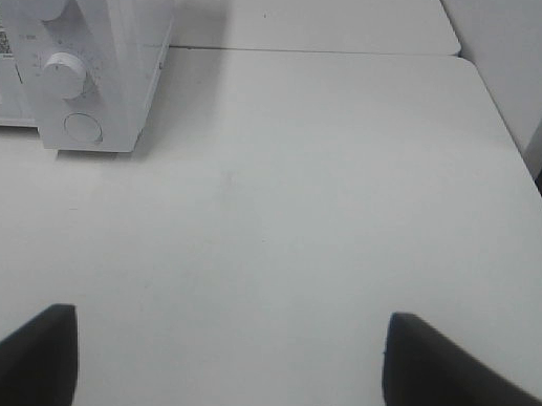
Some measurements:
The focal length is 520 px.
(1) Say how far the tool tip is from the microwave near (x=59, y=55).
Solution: It measures 399 mm.
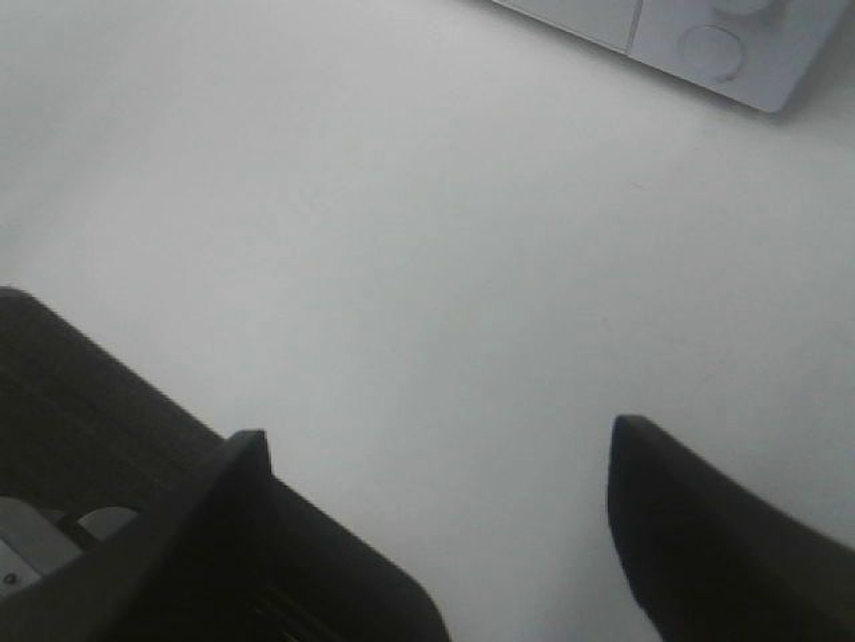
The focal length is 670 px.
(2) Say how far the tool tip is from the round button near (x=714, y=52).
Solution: It measures 328 mm.
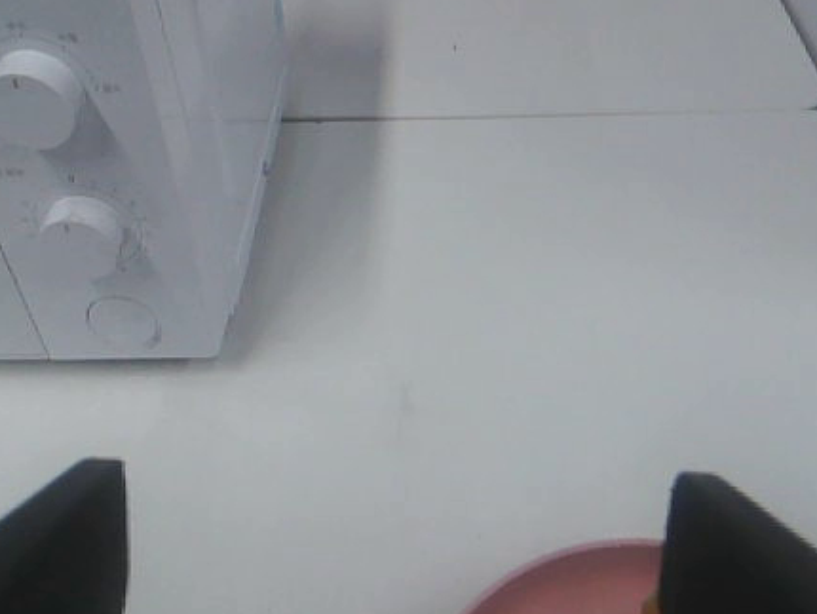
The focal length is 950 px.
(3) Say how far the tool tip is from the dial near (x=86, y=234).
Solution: It measures 340 mm.
